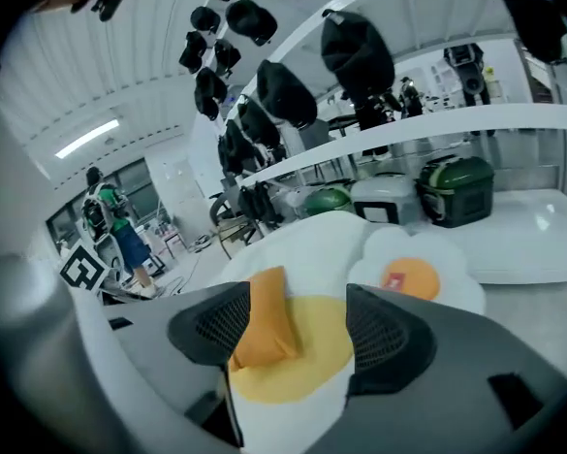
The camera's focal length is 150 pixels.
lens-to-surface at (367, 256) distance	37.7 centimeters
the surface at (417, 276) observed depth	23.7 centimeters
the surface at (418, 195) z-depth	54.9 centimeters
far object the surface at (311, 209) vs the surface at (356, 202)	The surface at (311, 209)
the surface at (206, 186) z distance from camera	379.3 centimeters
